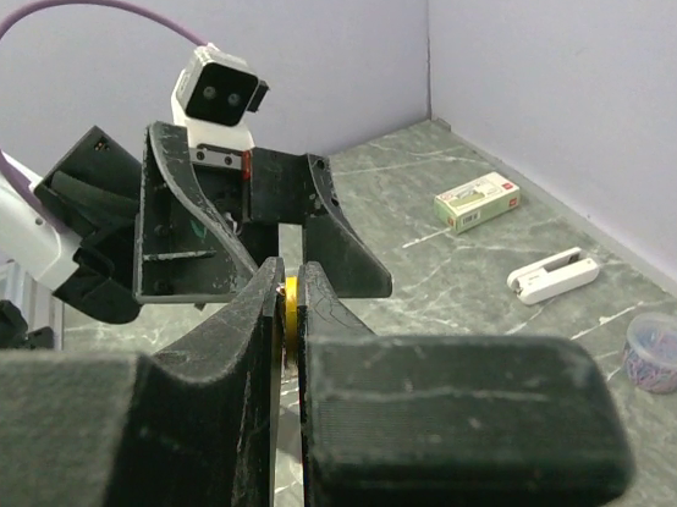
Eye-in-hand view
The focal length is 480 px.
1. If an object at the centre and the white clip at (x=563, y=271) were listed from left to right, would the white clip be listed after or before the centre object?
after
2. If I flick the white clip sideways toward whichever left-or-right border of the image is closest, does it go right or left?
right
